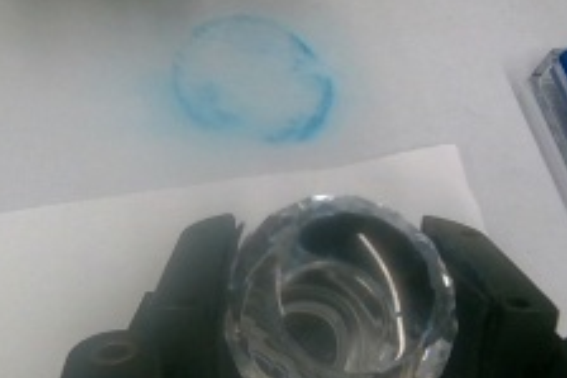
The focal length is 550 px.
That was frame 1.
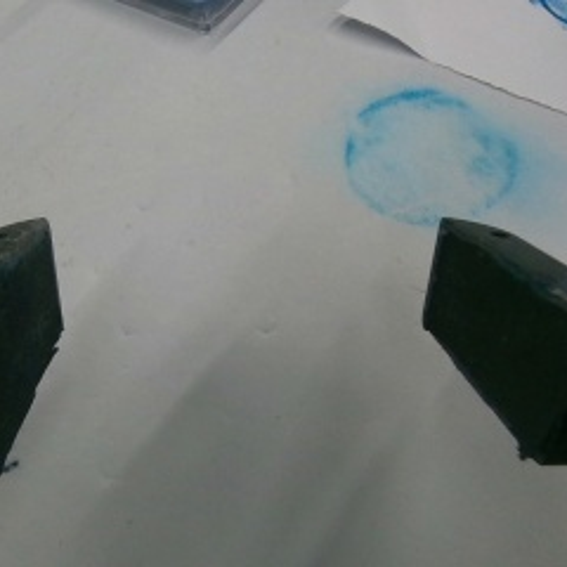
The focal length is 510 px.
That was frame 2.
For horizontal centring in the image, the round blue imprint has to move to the left.
